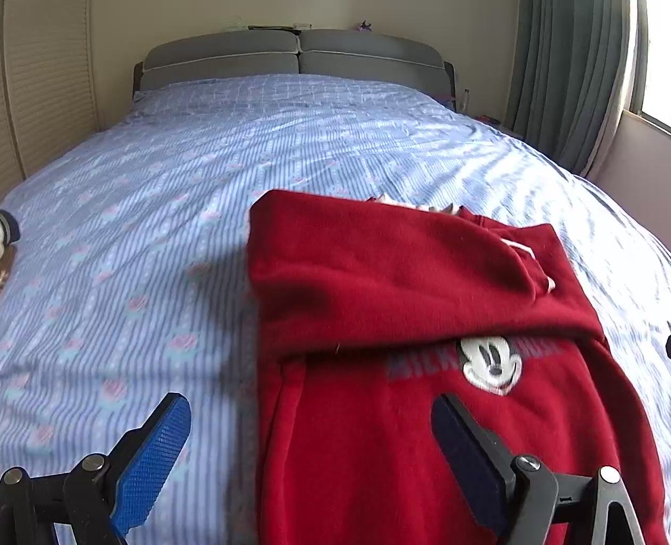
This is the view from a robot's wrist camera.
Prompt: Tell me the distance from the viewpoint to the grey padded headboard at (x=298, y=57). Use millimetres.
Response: Somewhere near 1532 mm.

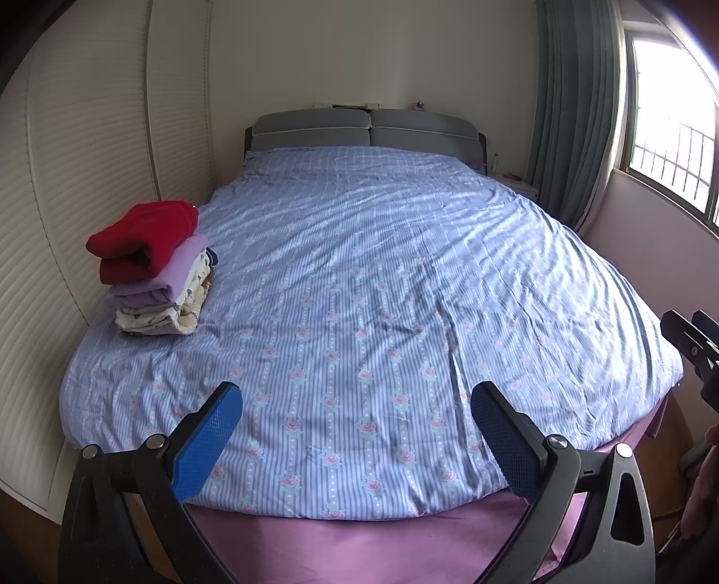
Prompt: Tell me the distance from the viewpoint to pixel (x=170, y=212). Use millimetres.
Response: Somewhere near 420 mm.

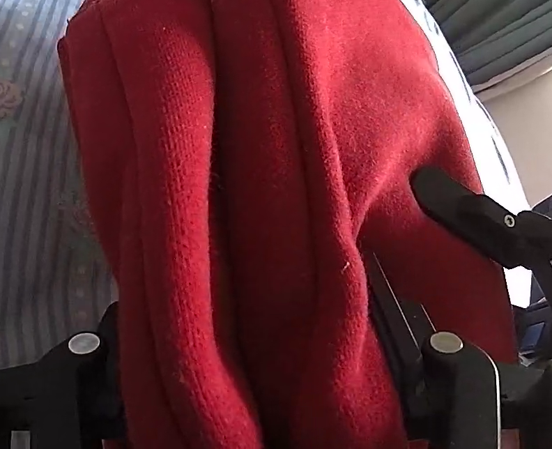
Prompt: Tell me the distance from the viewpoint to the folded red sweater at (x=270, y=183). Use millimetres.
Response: Somewhere near 81 mm.

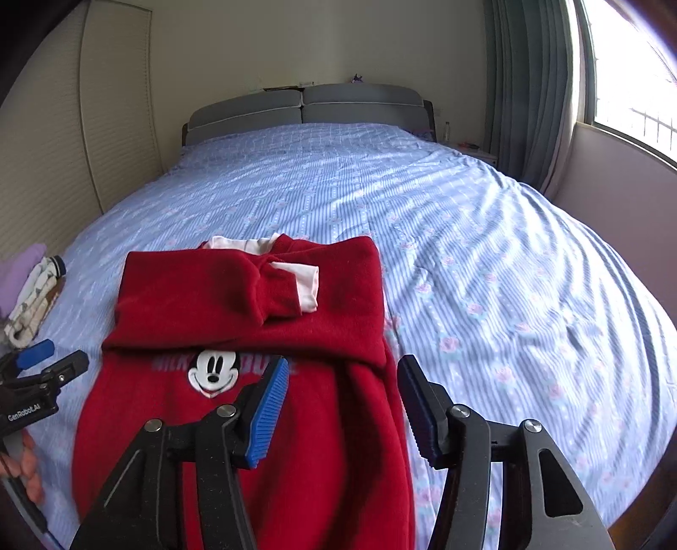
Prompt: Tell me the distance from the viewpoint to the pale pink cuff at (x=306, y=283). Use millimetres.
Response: Somewhere near 267 mm.

